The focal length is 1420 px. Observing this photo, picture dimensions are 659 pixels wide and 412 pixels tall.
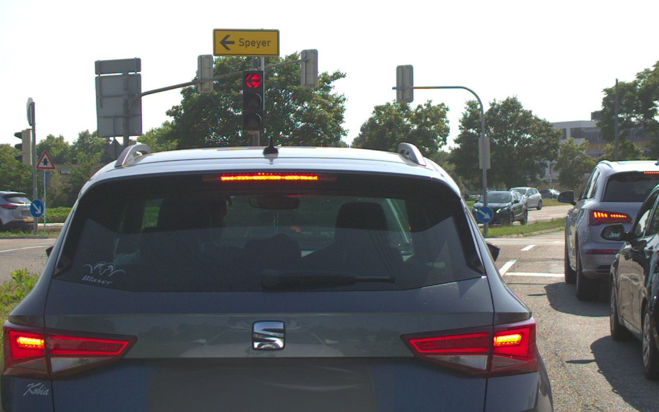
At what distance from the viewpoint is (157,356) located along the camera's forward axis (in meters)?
4.00

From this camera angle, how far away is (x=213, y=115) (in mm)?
67753

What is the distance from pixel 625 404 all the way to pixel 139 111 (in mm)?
43599

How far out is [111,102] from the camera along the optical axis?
52795 mm

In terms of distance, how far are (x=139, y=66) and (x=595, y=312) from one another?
127 feet

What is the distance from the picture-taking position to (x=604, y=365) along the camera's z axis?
11.2m

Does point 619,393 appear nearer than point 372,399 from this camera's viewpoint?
No

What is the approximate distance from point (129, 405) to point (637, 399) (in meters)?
6.23

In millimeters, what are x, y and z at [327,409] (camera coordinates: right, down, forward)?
(-5, 566, 3989)

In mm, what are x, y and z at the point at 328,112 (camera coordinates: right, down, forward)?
(-67, -4459, 67916)

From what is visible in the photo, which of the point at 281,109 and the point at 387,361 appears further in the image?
the point at 281,109

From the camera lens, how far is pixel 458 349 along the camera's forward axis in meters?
4.02

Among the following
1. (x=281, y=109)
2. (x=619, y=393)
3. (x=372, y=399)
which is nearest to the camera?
(x=372, y=399)

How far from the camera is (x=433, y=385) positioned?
13.2 feet

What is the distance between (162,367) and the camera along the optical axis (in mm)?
3991

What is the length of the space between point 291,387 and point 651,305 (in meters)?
6.74

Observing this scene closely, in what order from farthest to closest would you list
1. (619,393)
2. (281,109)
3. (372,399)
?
(281,109), (619,393), (372,399)

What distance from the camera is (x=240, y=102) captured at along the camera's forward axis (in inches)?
2635

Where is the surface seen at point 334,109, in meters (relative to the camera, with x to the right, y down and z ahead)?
(0.25, -4.62, 68.32)

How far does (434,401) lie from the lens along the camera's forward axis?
4081mm

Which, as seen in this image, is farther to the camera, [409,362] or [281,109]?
[281,109]

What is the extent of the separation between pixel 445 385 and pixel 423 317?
0.20 metres

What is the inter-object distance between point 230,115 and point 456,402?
6327 centimetres
